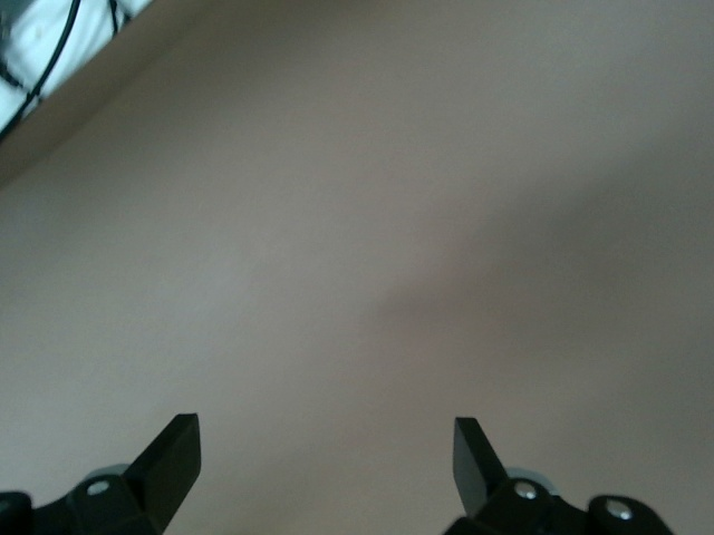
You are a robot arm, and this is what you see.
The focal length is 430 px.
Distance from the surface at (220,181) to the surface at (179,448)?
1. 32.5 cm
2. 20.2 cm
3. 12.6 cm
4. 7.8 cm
1.
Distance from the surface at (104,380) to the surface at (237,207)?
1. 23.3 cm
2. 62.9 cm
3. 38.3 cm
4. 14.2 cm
1.
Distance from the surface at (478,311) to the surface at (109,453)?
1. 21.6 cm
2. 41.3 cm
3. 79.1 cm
2.
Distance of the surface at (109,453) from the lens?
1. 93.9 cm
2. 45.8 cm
2.
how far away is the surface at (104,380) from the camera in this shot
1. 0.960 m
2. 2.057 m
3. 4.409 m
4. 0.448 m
4.
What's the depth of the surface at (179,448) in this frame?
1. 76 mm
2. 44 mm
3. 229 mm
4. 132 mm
4.
